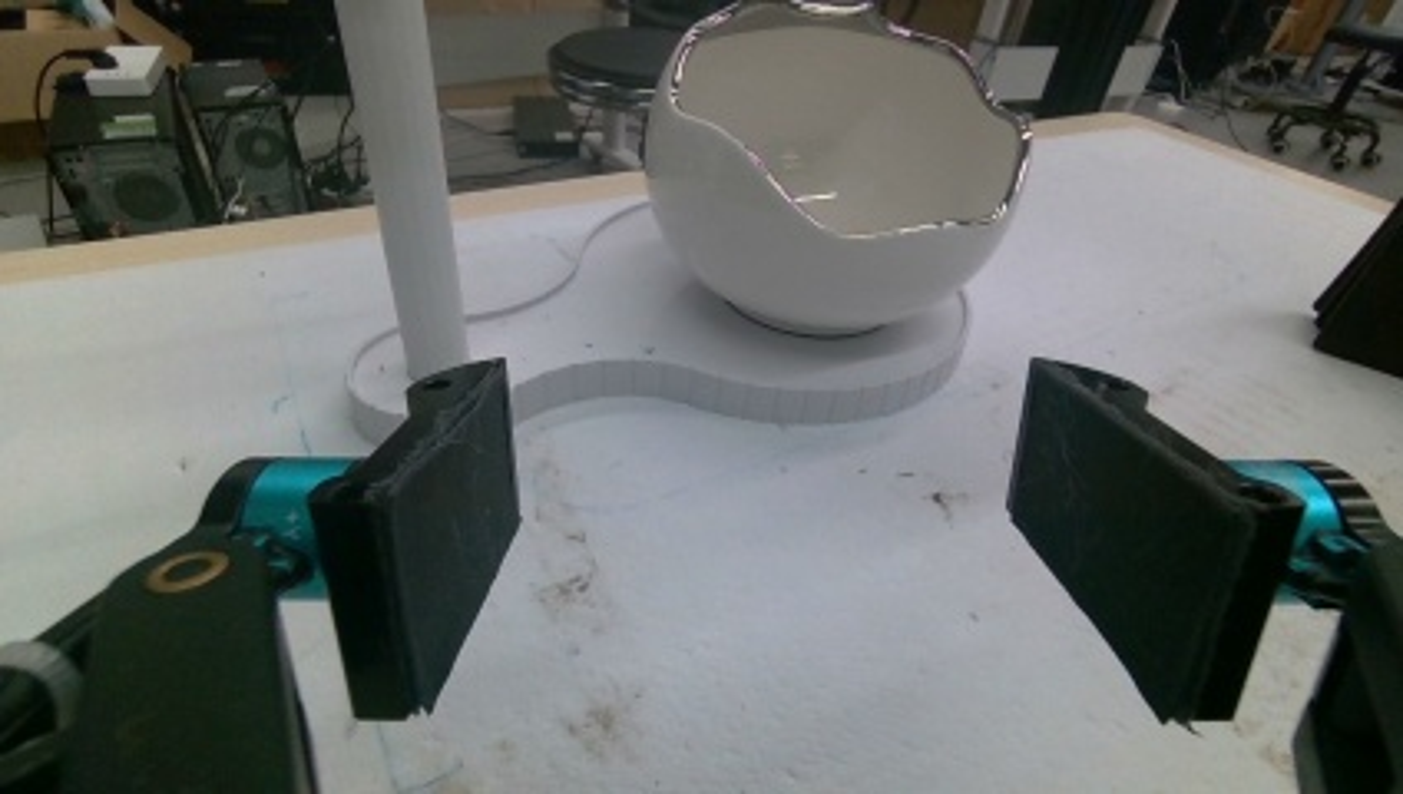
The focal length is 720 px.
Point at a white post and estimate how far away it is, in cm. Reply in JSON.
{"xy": [405, 200], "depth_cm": 19.9}
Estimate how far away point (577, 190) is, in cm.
41.6
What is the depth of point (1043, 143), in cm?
54.1
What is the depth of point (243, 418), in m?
0.233
